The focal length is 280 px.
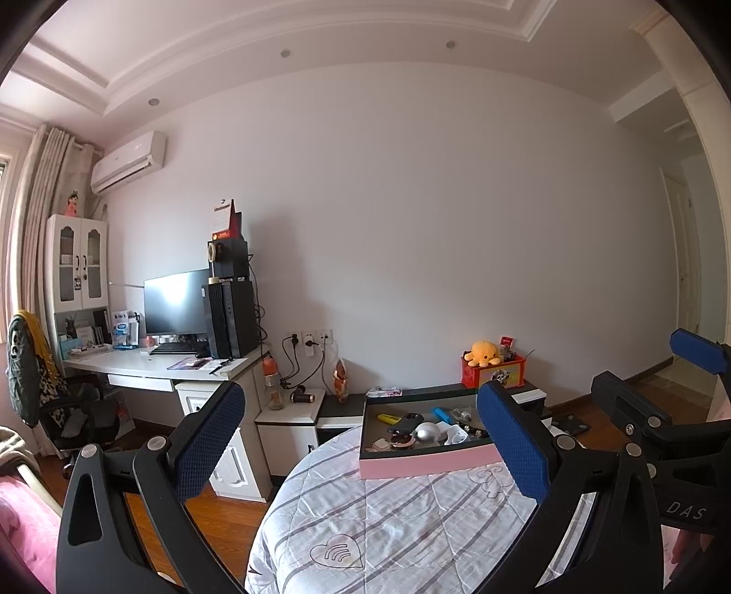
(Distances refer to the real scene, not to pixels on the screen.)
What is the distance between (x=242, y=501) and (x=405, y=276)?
1493 millimetres

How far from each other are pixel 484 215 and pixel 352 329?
101.4 centimetres

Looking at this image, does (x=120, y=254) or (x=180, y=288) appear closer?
(x=180, y=288)

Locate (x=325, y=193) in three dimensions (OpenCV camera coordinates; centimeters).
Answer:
(-18.8, -60.4, 150.6)

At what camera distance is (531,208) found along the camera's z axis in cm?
147.7

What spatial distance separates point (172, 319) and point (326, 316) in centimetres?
93.1

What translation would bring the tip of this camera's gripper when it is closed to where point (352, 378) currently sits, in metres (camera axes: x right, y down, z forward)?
(-0.033, 0.404, 1.419)

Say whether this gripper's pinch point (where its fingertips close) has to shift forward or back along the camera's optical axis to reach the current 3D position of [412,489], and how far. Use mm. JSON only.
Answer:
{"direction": "forward", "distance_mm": 244}

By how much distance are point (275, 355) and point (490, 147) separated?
6.057 feet

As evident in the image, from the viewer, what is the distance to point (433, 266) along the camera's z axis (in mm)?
1508

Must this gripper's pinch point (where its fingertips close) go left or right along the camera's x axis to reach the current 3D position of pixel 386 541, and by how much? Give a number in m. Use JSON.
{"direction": "right", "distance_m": 0.037}

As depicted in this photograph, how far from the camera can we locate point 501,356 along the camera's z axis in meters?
1.422

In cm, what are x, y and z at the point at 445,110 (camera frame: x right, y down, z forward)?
(56.4, -122.9, 145.6)

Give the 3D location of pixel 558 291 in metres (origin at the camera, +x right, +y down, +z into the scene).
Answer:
(1.294, -0.057, 1.494)

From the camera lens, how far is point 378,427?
0.581 meters

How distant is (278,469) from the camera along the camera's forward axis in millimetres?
1218

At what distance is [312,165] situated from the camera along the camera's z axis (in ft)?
4.924

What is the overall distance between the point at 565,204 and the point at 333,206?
5.131 feet

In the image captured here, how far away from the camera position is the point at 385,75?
1.447 m

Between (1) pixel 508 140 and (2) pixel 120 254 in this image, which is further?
(2) pixel 120 254

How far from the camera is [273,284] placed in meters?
1.533

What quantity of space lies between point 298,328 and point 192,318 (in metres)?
0.627

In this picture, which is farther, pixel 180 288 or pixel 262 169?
pixel 262 169

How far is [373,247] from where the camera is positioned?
151.2 cm

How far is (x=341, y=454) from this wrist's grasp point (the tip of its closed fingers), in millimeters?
456
